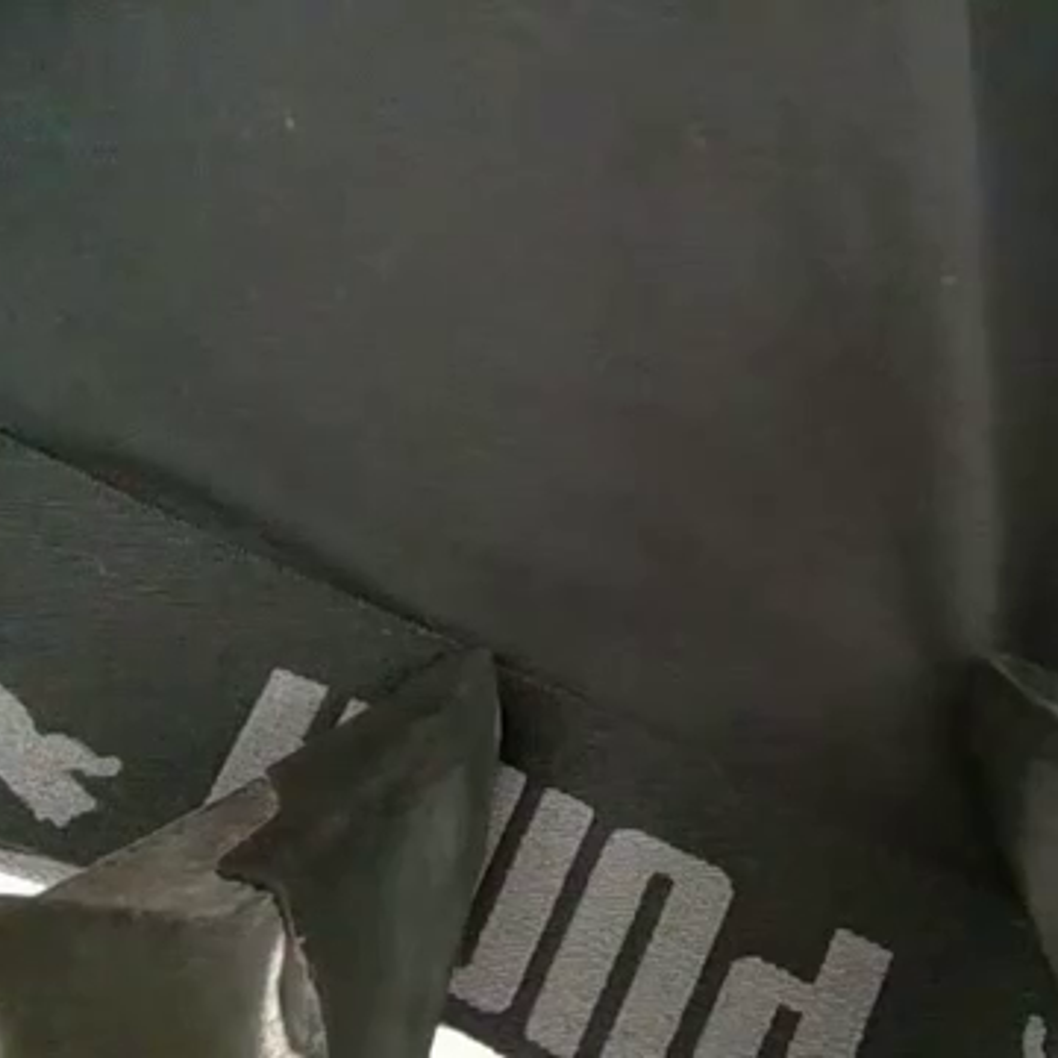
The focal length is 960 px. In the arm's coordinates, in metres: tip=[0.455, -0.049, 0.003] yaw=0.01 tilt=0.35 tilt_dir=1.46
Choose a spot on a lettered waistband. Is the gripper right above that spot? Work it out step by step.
Lettered waistband: pixel (574, 912)
Spot straight below the gripper: (729, 702)
Error right in the picture ~ -0.018 m
Error up in the picture ~ -0.022 m
Picture right, in the arm's axes = (cos(yaw), sin(yaw)) = (cos(0.01), sin(0.01)) = (1.000, 0.010)
Picture up, in the arm's axes = (-sin(yaw), cos(yaw)) = (-0.010, 1.000)
Move = error right * picture right + error up * picture up = -0.018 * (1.000, 0.010) + (-0.022) * (-0.010, 1.000) = (-0.018, -0.022) m
Goal = tip + move = (0.455, -0.049) + (-0.018, -0.022) = (0.437, -0.071) m
Length of the move = sqrt((-0.018)**2 + (-0.022)**2) = 0.028 m
Lined up (within 0.02 m)? 0.028 >= 0.02, so no
